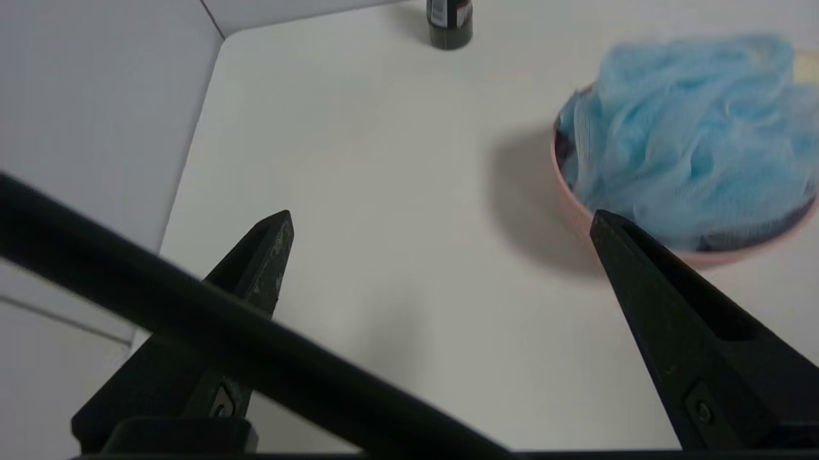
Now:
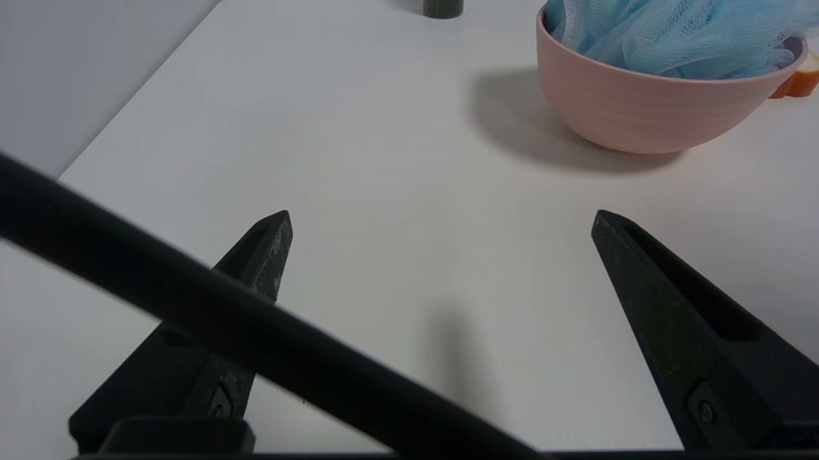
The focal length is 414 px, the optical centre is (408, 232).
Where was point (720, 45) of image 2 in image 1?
[726, 218]
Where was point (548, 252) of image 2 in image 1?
[565, 383]
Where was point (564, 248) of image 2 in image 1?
[579, 376]
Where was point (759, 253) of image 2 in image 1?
hidden
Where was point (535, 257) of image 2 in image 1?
[554, 389]
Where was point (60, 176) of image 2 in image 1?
hidden
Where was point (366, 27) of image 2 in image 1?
[374, 72]
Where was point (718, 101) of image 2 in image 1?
[723, 259]
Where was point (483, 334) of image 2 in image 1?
out of view
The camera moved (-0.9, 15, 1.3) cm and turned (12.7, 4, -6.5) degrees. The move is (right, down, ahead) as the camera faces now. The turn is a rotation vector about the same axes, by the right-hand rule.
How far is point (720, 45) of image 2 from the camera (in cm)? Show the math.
In image 1: (726, 218)
Lens distortion: small
With the camera's turn undone = (726, 218) rotated by (-12.7, -4, 6.5) degrees = (684, 343)
Disparity in y = 343 - 45 = 298 px
Pixels from centre = 343 - 232 = 111 px
Depth = (focal length * move down - pixels from centre * move ahead) / disparity = (414 * 15 - 111 * 1.3) / 298 = (6210 - 144.3) / 298 = 6065.7 / 298 = 20.4 cm
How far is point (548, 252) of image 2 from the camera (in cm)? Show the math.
In image 1: (565, 383)
Lens distortion: small
With the camera's turn undone = (565, 383) rotated by (-12.7, -4, 6.5) degrees = (524, 510)
Disparity in y = 510 - 252 = 258 px
Pixels from centre = 510 - 232 = 278 px
Depth = (focal length * move down - pixels from centre * move ahead) / disparity = (414 * 15 - 278 * 1.3) / 258 = (6210 - 361.4) / 258 = 5848.6 / 258 = 22.7 cm
